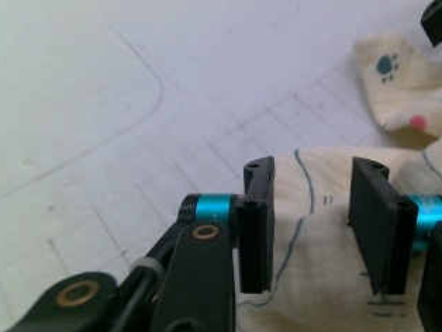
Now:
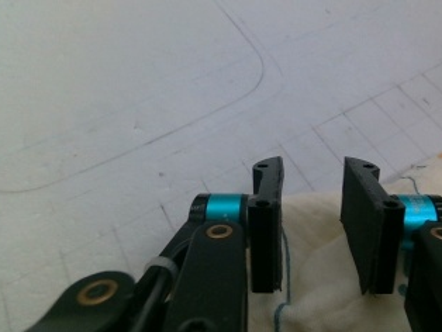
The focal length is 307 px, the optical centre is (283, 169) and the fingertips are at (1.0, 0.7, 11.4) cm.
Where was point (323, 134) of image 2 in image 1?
[219, 149]
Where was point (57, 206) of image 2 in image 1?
out of view
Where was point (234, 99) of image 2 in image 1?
[131, 124]
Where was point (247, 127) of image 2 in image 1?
[143, 150]
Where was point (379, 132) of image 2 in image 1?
[274, 141]
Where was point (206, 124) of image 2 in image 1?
[101, 152]
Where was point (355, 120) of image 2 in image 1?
[251, 132]
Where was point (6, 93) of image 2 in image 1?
out of view
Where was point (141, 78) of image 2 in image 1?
[33, 113]
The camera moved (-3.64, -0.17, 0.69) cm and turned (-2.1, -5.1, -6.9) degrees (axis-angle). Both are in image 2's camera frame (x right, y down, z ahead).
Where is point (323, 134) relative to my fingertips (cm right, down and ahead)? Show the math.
Same point in image 1: (219, 149)
Lens distortion: small
With the camera's turn undone = (219, 149) rotated by (2.1, 5.1, 6.9) degrees = (250, 132)
Parallax in x = 250 - 323 = -73 px
Pixels from centre = 250 - 283 = -33 px
Depth = (focal length · move right - pixels from centre · move ahead) / parallax = (307 · (-3.64) - (-33) · 0.69) / (-73) = (-1117.48 - (-22.77)) / (-73) = -1094.71 / (-73) = 15.0 cm
Right of the camera = (x - centre x) · depth / focal length = (323 - 283) · 15.0 / 307 = 2.0 cm
Down from the camera = (y - centre y) · depth / focal length = (134 - 169) · 15.0 / 307 = -1.7 cm
From the fingertips = (right, down, depth) - fingertips = (2.0, -1.7, 15.0) - (1.0, 0.7, 11.4) = (1.0, -2.4, 3.6) cm
If I closed now, would that point be between the fingertips? no
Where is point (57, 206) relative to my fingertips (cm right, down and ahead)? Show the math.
Same point in image 1: out of view, so can't triangulate
Estimated depth ≈ 12.4 cm
Right of the camera = (x - centre x) · depth / focal length = (57 - 283) · 12.4 / 307 = -9.1 cm
Down from the camera = (y - centre y) · depth / focal length = (206 - 169) · 12.4 / 307 = 1.5 cm
From the fingertips = (right, down, depth) - fingertips = (-9.1, 1.5, 12.4) - (1.0, 0.7, 11.4) = (-10.1, 0.8, 1.0) cm
If I closed now, would that point be between the fingertips? no
